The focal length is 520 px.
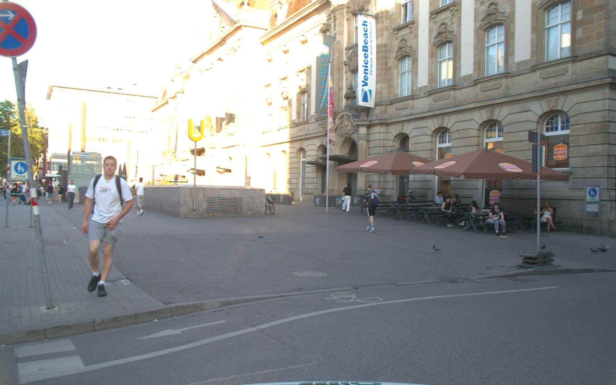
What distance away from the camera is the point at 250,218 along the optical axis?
23.7 meters

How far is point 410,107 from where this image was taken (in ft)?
111

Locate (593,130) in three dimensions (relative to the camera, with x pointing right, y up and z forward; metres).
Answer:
(12.36, 2.49, 22.81)

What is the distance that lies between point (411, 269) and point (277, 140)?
136 feet

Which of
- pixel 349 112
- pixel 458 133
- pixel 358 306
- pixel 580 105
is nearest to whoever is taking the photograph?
pixel 358 306

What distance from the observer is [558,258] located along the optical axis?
13.5m

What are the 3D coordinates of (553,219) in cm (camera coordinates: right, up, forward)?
(1036, -126, 2232)

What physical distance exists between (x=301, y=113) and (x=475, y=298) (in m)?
41.1

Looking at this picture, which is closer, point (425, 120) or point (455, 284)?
point (455, 284)

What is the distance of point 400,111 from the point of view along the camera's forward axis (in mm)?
34775

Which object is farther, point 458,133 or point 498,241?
point 458,133

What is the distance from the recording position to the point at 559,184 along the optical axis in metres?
24.3

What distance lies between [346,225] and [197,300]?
1480cm

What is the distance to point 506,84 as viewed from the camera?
2714 centimetres

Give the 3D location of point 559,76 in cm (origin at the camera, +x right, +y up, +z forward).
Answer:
(1158, 506, 2435)

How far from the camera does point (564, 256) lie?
1417 centimetres

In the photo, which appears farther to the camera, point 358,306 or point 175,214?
point 175,214

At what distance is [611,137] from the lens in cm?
2225

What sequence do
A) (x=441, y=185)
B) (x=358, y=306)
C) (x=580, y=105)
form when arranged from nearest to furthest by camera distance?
(x=358, y=306) < (x=580, y=105) < (x=441, y=185)

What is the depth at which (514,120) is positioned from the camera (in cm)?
2658

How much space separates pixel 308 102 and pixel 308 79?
211cm

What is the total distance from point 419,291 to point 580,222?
17.5m

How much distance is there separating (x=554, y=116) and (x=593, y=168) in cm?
342
